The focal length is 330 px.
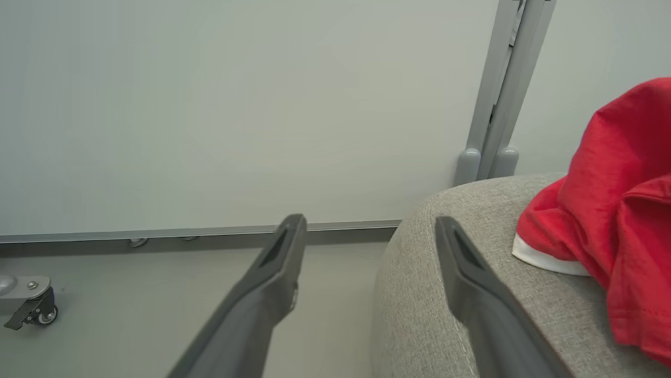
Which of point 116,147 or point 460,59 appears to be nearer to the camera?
point 460,59

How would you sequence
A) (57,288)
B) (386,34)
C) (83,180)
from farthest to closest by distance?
(57,288) > (83,180) > (386,34)

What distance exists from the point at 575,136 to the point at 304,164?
0.48 meters

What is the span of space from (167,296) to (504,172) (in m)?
0.66

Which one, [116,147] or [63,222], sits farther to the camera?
[63,222]

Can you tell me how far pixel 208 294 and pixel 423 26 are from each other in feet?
1.89

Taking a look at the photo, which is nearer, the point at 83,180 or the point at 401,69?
the point at 401,69

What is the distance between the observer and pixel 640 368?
0.14 m

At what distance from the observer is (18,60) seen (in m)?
0.46

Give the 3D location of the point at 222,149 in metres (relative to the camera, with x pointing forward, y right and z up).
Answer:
(0.550, -0.186, 0.064)

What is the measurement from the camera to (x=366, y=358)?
498mm

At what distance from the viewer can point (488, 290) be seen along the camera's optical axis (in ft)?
0.24

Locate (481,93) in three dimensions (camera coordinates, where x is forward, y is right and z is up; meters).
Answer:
(0.504, 0.233, 0.153)

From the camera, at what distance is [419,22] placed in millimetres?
447

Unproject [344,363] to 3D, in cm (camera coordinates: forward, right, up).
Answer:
(49.2, 1.4, -27.0)

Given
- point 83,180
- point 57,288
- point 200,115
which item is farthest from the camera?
point 57,288

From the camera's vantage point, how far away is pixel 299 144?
1.797 ft

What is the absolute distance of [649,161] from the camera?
16.3 centimetres

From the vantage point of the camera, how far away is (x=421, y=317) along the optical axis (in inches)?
8.74

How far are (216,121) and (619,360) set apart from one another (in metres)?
0.53

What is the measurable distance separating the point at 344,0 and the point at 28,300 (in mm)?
690

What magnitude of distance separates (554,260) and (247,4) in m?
0.45

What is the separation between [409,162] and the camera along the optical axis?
22.53 inches
